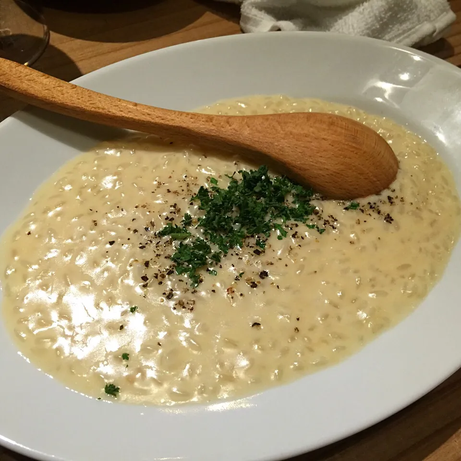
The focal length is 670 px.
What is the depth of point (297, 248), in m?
0.290
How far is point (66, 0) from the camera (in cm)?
37.4
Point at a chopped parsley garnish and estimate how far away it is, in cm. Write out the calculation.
Pixel: (238, 219)
Endpoints: (170, 258), (301, 186)
Apparent size = sqrt((301 - 170)^2 + (258 - 186)^2) = 149 px
Real size ≈ 6.5 cm
Distance = focal length * real size / apparent size = 670 * 6.5 / 149 = 29.2 cm
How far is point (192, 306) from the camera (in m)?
0.275
